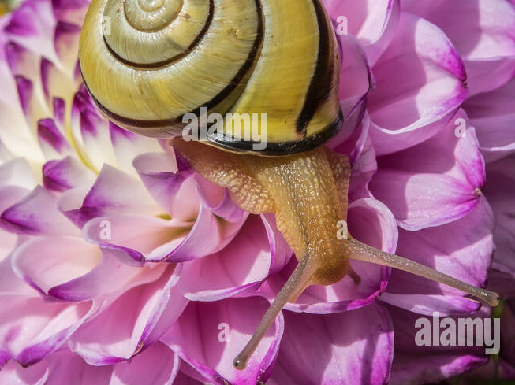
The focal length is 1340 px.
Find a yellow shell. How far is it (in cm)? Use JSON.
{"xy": [213, 46], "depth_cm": 10.2}
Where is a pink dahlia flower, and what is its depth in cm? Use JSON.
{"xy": [184, 272], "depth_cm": 11.0}
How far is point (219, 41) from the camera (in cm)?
10.2
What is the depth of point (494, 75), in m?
0.112
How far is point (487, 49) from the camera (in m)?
0.112
